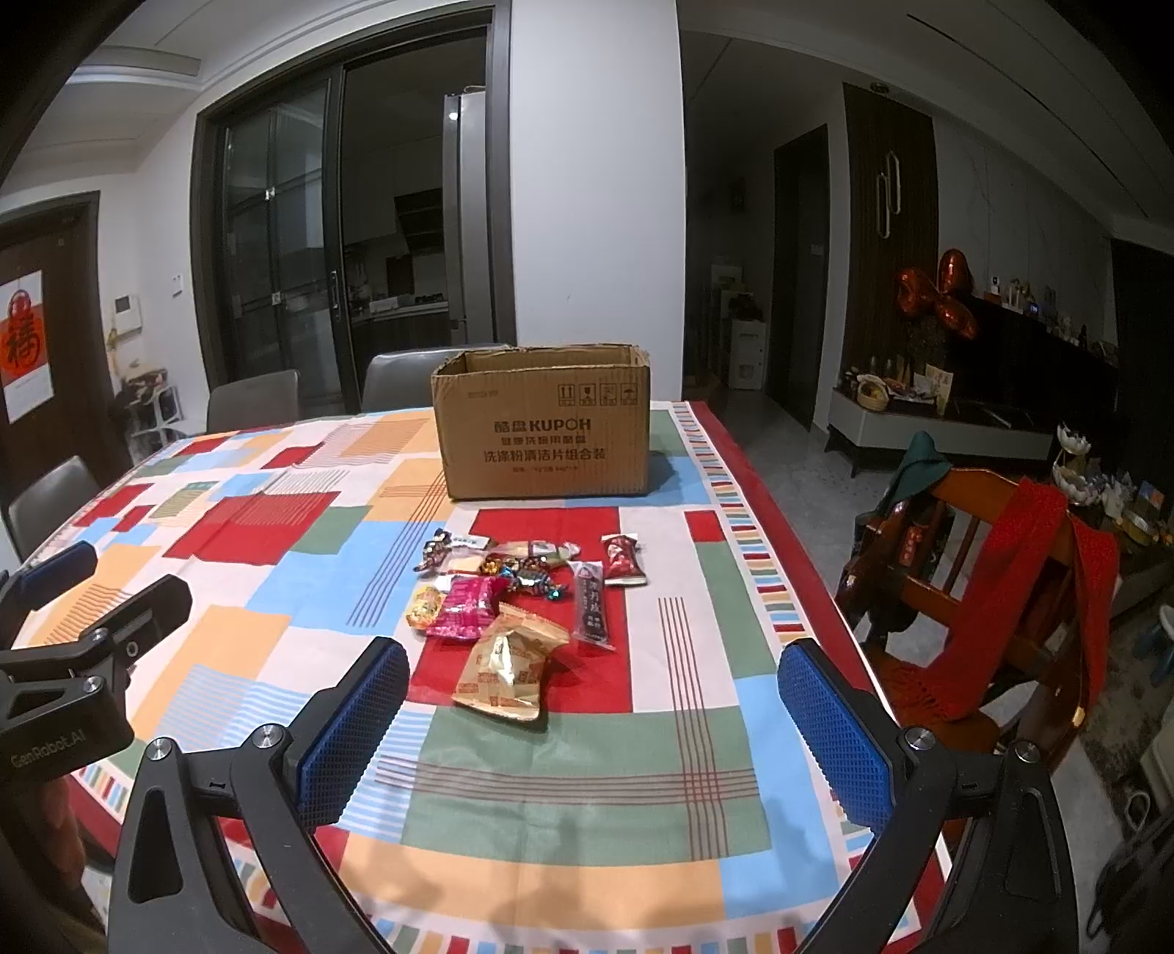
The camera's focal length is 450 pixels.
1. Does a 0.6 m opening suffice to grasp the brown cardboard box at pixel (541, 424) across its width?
Yes.
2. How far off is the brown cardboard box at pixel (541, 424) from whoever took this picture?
46.9 cm.
